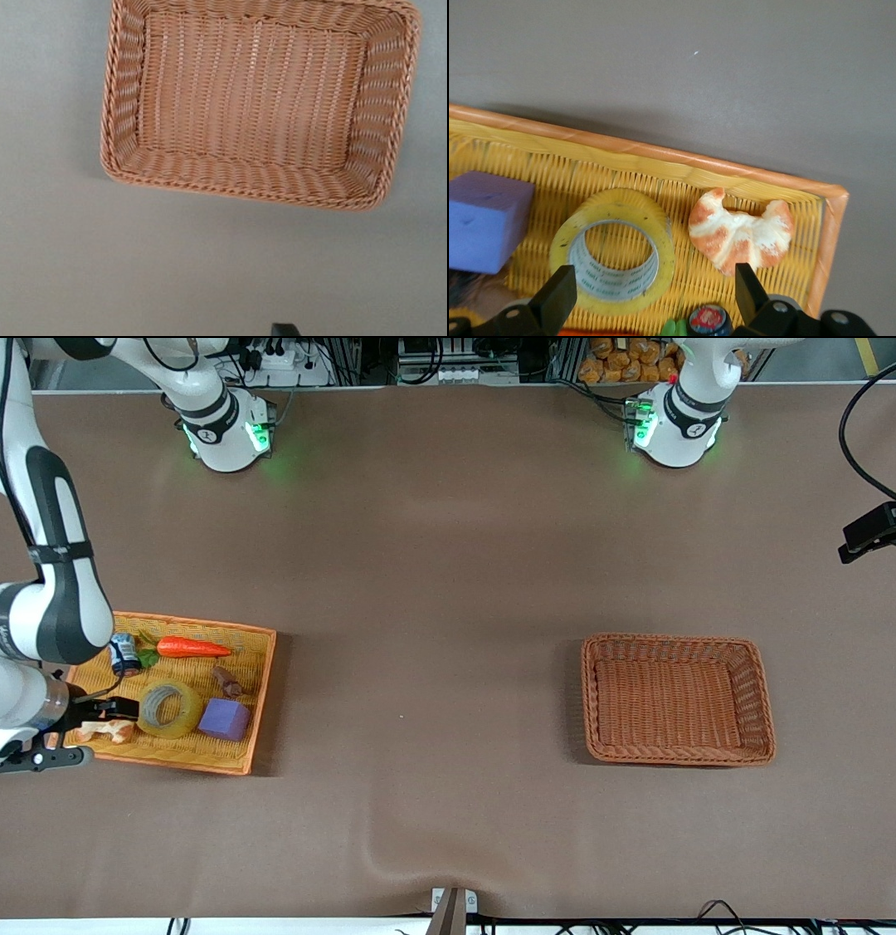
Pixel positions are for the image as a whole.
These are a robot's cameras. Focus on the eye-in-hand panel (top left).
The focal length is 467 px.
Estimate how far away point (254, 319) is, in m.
0.656
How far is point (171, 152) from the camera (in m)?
0.609
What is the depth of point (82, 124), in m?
0.607
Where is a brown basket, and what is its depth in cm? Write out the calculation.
Location: (256, 83)
Endpoints: (105, 69), (407, 107)
Size in the image = √((407 − 105)² + (107 − 69)²) = 304 px
Real size ≈ 34.8 cm
Distance from the camera = focal length × real size ÷ size in the image = 467 × 34.8 ÷ 304 = 53.5 cm
